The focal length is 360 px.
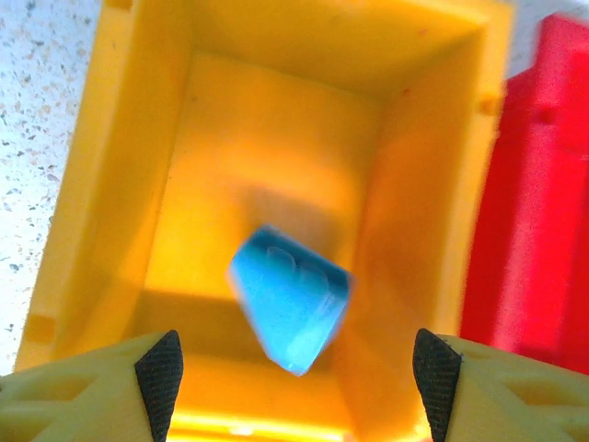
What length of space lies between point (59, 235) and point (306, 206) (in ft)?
0.359

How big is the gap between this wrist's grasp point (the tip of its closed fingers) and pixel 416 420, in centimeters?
5.0

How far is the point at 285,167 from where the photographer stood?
176 mm

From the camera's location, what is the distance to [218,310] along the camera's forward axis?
0.170m

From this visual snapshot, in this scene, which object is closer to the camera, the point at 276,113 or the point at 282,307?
the point at 282,307

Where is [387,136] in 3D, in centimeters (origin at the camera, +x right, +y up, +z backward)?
(4.4, 3.9, -16.7)

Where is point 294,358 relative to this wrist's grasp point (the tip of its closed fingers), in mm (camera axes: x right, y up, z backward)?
(-1, -15, -33)

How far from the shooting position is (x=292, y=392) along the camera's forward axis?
154mm

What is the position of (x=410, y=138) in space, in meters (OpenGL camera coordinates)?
(0.047, 0.033, -0.144)

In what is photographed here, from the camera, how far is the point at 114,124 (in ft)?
0.314

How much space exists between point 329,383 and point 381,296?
0.052 m

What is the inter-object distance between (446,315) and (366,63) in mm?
102

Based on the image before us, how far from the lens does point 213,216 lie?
17.1cm

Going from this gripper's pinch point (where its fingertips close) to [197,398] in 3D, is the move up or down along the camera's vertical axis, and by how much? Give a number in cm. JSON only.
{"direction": "down", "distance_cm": 3.4}

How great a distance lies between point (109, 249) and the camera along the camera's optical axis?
11.2 cm

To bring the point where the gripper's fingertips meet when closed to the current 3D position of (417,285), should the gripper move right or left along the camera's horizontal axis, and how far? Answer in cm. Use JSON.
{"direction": "right", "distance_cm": 4.1}

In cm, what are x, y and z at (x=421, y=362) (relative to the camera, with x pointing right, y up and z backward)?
(3.3, -3.7, -9.2)

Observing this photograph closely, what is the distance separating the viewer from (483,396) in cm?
6.4

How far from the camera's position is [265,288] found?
0.128 m

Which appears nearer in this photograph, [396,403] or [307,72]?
[396,403]

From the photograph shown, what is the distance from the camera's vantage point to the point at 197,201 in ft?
0.556

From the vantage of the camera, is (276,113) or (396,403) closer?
(396,403)

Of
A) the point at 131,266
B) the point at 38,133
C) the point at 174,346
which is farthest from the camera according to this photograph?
the point at 38,133

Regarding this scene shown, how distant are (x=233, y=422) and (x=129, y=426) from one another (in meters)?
0.078

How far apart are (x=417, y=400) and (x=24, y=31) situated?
0.218m

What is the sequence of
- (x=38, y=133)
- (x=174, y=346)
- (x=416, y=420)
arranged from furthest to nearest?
(x=38, y=133) > (x=416, y=420) > (x=174, y=346)

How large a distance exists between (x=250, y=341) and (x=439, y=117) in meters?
0.128
